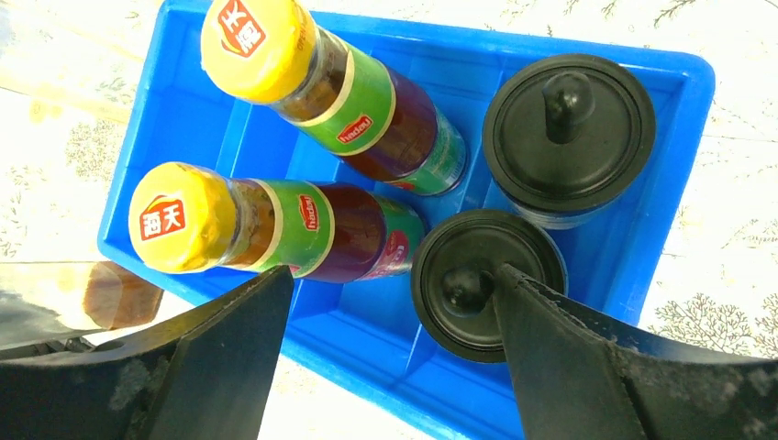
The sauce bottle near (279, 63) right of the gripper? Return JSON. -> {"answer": false}
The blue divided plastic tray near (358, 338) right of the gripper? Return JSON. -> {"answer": false}
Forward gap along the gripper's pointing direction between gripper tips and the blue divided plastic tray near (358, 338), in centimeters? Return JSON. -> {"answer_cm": 2.7}
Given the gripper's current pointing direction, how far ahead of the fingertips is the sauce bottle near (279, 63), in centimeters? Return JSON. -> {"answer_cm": 1.9}
